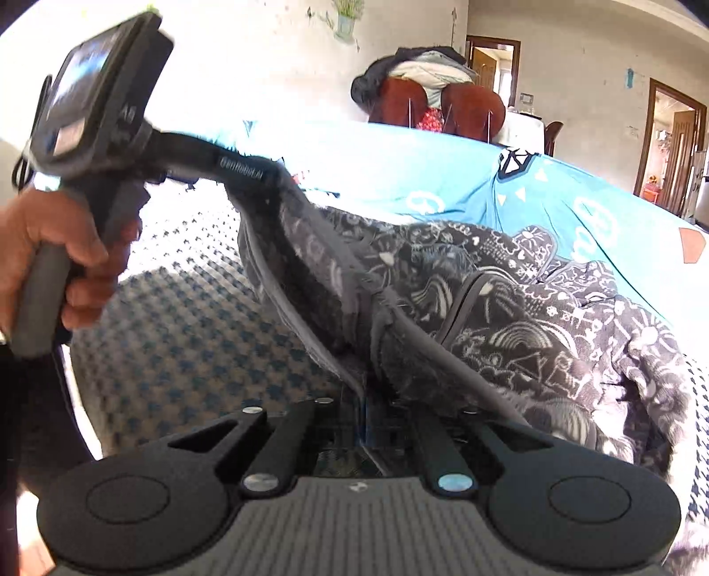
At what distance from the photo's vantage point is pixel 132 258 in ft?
1.35

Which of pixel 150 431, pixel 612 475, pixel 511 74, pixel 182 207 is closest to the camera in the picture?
pixel 612 475

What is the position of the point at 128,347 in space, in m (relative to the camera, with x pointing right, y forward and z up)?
(-0.224, 0.266, -0.039)

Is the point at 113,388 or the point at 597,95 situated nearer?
the point at 113,388

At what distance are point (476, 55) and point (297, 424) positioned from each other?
15.926 ft

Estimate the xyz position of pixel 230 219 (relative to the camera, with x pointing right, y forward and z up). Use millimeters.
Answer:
(-232, 556, 160)

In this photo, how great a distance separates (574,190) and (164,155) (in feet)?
1.70

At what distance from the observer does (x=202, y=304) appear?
338 millimetres

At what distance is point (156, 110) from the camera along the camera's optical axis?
894mm

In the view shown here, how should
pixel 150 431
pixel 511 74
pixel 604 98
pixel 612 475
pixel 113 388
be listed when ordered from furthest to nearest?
pixel 511 74
pixel 604 98
pixel 113 388
pixel 150 431
pixel 612 475

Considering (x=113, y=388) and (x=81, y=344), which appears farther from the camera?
(x=81, y=344)

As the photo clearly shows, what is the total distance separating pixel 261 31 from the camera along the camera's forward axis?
3.392ft

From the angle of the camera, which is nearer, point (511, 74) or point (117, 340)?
point (117, 340)

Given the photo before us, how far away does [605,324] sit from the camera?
250 millimetres

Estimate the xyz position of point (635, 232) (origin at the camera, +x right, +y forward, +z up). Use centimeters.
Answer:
(41.5, 35.2, 11.2)

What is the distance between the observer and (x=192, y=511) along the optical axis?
44 mm

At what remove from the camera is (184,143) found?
0.14 meters

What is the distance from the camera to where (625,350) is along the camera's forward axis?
0.767 ft

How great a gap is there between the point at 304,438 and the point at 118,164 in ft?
0.53

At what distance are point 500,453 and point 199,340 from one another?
28.9 cm

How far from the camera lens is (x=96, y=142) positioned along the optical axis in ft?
0.34

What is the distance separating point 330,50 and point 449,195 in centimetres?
149.6
